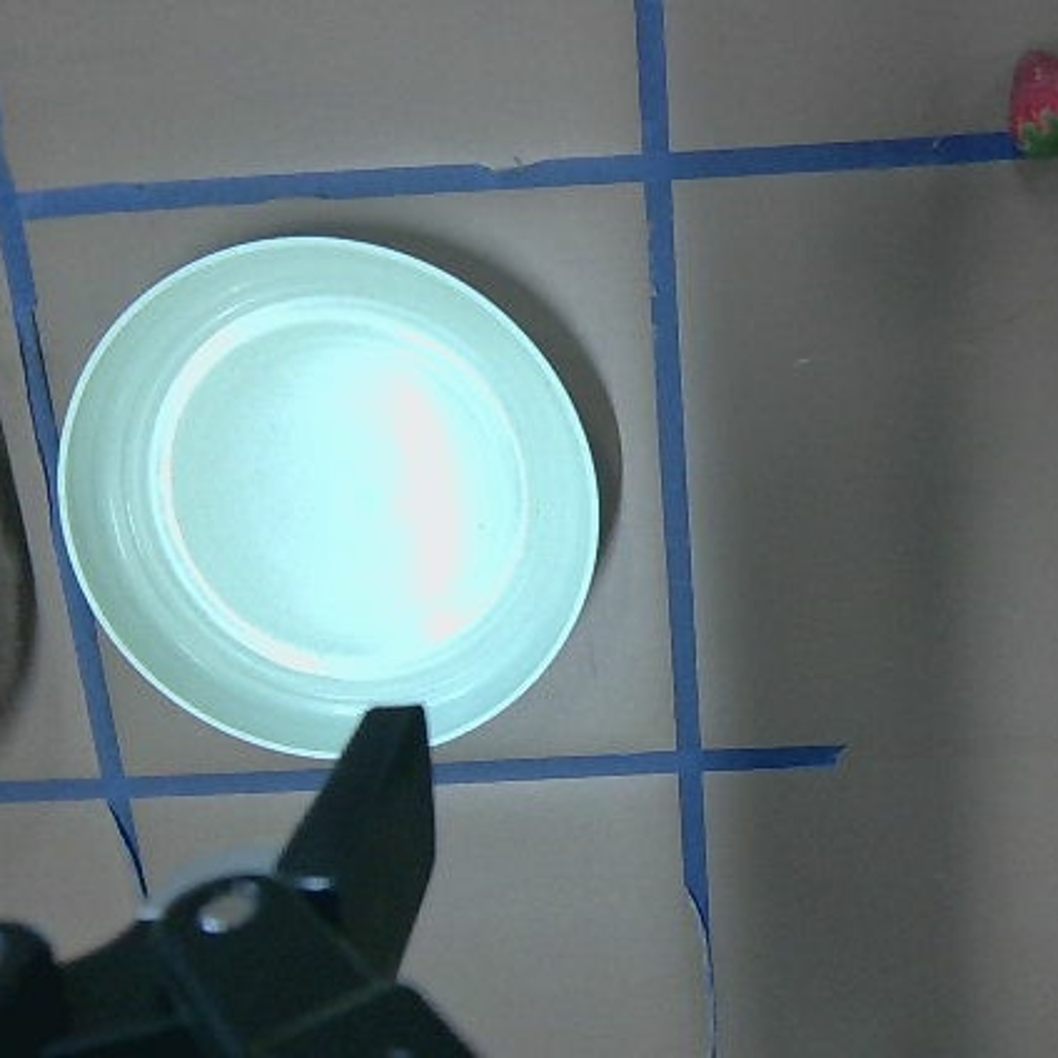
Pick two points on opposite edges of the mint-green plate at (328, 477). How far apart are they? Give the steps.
Real size ≈ 19.5 cm
Opposite edges: (64, 525), (589, 463)
Size in the image = √((589 - 64)² + (525 - 463)²) = 529 px
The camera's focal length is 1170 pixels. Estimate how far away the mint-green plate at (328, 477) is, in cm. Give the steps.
Depth = focal length · real size / size in the image = 1170 · 19.5 / 529 = 43.1 cm
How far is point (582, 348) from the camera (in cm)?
43.5
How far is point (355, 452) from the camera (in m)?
0.441
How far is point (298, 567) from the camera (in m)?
0.452
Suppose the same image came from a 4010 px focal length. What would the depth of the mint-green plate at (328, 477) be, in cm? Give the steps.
Depth = focal length · real size / size in the image = 4010 · 19.5 / 529 = 147.8 cm
